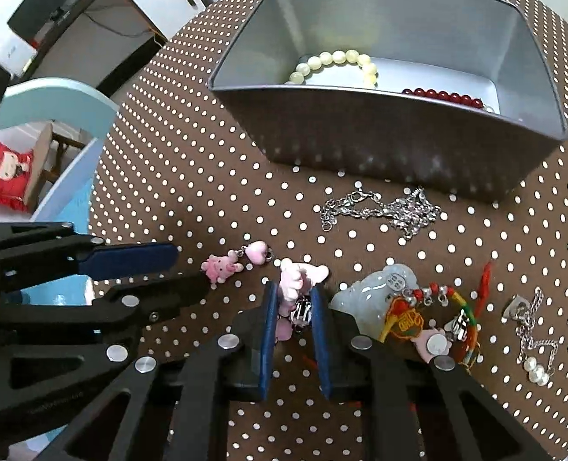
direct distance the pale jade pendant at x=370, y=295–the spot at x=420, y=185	0.06 meters
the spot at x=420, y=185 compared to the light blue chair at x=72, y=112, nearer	the spot at x=420, y=185
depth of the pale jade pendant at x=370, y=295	0.11 meters
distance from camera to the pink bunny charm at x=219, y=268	0.14 meters
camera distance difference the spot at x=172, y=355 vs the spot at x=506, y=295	0.05 meters
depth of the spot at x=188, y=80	0.19 meters
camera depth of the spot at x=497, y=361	0.09 meters
